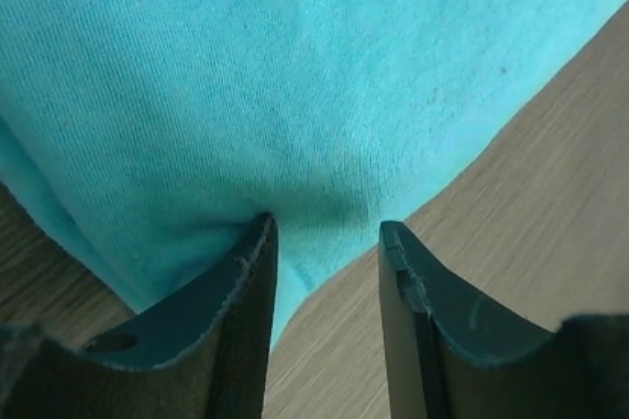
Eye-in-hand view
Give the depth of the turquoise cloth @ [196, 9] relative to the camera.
4.6 inches
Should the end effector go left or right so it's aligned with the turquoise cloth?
left
